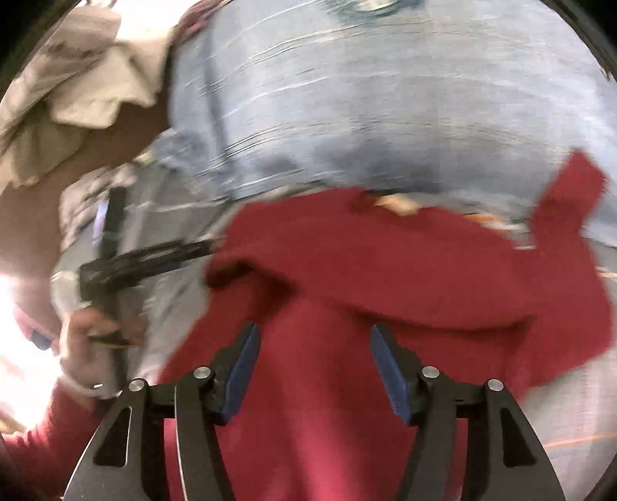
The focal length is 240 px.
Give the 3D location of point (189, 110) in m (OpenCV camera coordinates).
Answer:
(-0.275, -0.339, 0.399)

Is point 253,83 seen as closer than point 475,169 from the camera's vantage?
No

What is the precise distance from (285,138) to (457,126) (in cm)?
26.4

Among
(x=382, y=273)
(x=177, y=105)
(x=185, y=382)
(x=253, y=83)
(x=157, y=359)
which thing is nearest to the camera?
(x=185, y=382)

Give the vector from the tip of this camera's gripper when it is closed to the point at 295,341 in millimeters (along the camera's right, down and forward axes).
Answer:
(-13, 20, 33)

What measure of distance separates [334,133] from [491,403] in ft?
1.159

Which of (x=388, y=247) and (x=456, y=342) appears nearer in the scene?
(x=456, y=342)

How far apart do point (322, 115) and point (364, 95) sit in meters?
0.073

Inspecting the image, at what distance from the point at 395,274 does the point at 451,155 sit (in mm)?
207

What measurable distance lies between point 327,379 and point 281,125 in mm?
368

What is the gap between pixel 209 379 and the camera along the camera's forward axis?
0.069 metres

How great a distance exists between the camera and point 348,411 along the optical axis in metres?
0.123

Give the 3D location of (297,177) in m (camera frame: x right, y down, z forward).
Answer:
(-0.023, -0.140, 0.377)

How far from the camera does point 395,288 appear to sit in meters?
0.166

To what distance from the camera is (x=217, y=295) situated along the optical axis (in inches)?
8.90

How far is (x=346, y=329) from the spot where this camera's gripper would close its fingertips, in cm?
4.2

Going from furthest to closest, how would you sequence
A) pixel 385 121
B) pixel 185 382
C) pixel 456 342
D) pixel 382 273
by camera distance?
pixel 385 121, pixel 382 273, pixel 456 342, pixel 185 382

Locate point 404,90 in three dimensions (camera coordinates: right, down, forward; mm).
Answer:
(121, -223, 231)

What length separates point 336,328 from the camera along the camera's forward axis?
0.533 ft

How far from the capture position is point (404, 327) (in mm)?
154

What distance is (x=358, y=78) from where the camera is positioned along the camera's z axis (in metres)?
0.250

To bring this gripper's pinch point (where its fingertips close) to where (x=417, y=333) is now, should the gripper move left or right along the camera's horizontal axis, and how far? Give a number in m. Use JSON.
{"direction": "right", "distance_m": 0.072}

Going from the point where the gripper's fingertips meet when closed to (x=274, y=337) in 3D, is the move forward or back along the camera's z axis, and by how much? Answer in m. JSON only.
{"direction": "forward", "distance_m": 0.041}

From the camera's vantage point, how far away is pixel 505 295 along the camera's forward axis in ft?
0.415

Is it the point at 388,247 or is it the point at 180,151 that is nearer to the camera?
the point at 388,247

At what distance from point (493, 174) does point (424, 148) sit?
0.334ft

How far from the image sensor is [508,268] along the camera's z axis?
140 mm
